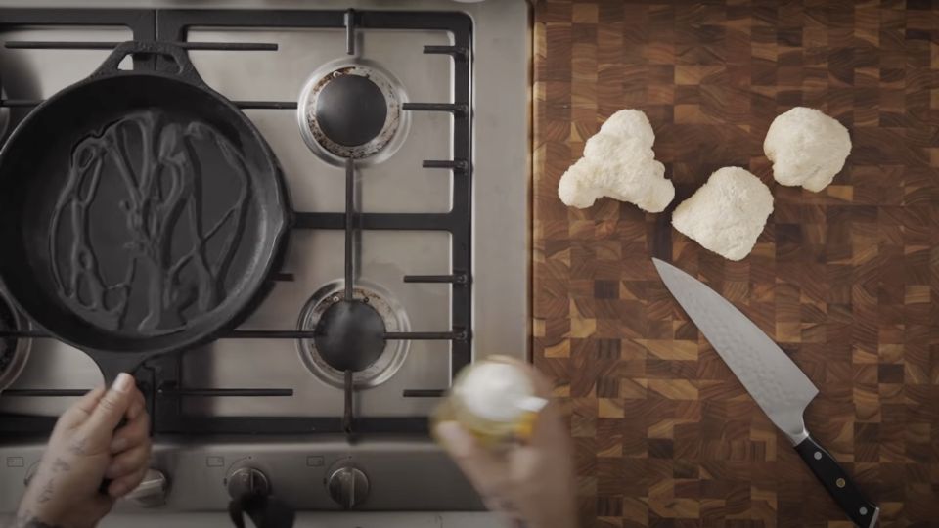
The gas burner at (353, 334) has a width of 11 cm.
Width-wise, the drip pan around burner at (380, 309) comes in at 11 cm.
